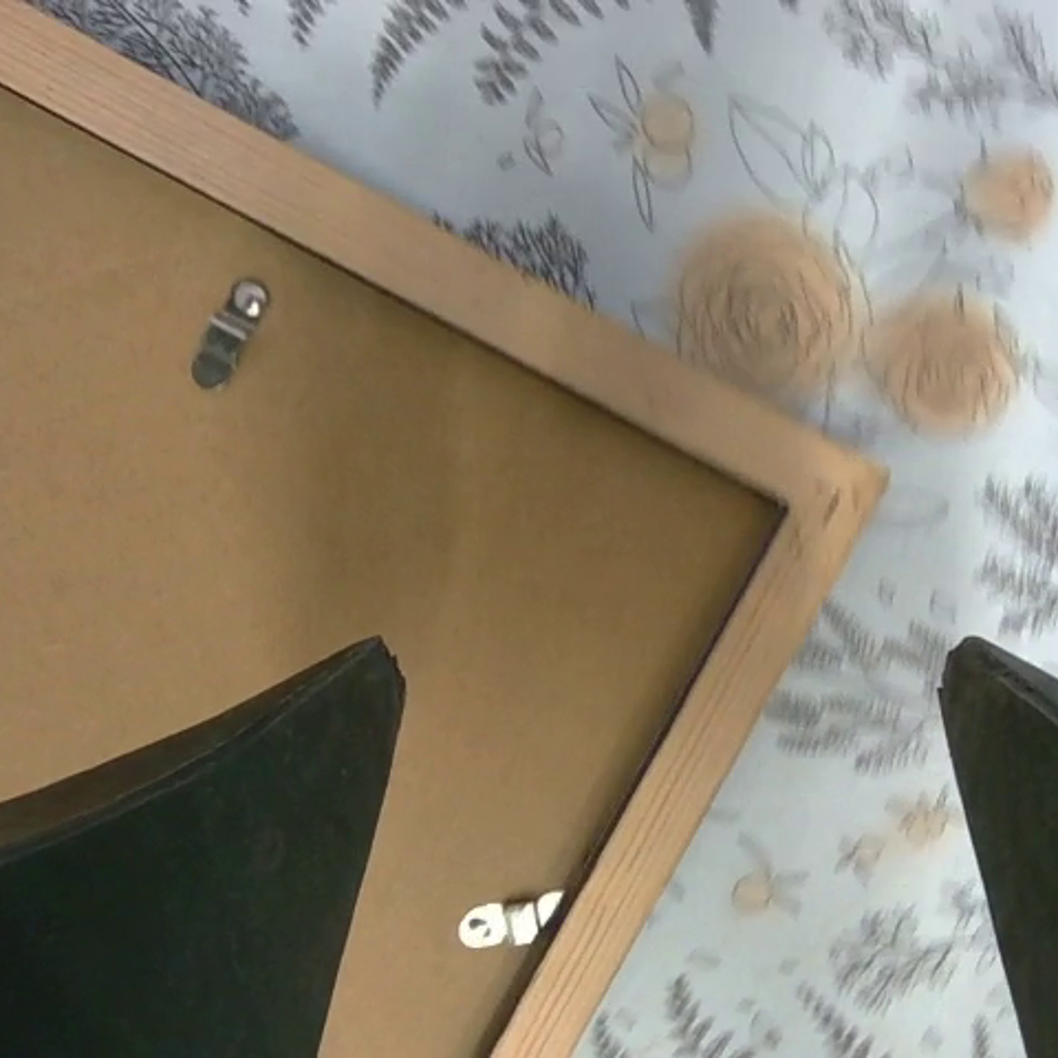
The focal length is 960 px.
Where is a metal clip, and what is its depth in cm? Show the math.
Pixel: (239, 318)
Opposite edges: (202, 387), (255, 280)
Size in pixels = √((255 − 202)² + (387 − 280)²) = 119 px
Actual size ≈ 2.3 cm
Depth = focal length × actual size ÷ size in pixels = 960 × 2.3 ÷ 119 = 18.6 cm
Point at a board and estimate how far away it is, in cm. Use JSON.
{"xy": [62, 541], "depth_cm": 18.9}
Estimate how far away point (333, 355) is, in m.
0.188
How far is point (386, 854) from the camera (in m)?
0.205
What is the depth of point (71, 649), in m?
0.192
